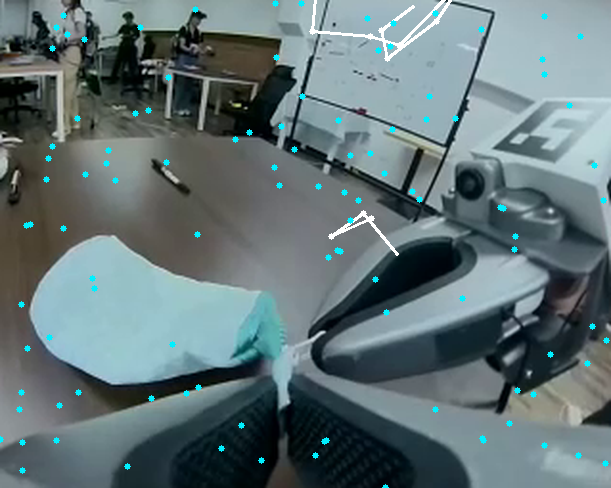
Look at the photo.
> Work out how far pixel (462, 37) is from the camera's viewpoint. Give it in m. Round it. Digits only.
1.4
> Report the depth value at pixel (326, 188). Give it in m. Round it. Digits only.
0.6
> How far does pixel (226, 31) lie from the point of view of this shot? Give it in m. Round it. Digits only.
3.6
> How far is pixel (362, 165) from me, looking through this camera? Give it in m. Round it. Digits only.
3.2
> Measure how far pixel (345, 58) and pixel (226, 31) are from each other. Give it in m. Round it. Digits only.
2.9
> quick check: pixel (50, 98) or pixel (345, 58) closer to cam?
pixel (345, 58)
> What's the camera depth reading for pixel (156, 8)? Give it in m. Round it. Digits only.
4.0
